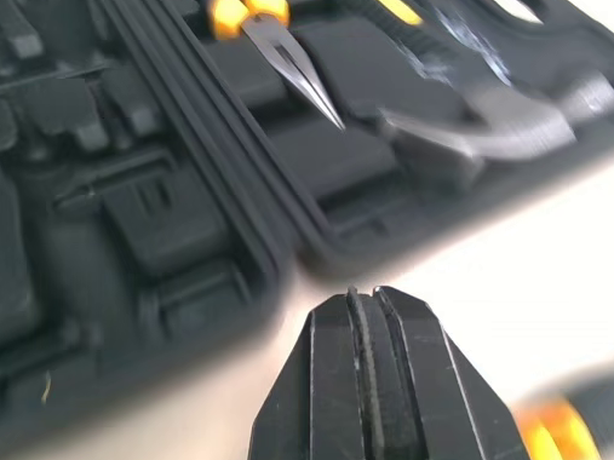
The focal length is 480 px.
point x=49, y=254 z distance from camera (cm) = 15
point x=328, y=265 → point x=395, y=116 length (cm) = 7
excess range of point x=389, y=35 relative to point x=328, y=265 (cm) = 7
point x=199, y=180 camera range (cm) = 17
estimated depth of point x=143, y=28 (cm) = 20
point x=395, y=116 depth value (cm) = 18
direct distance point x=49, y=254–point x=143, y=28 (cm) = 10
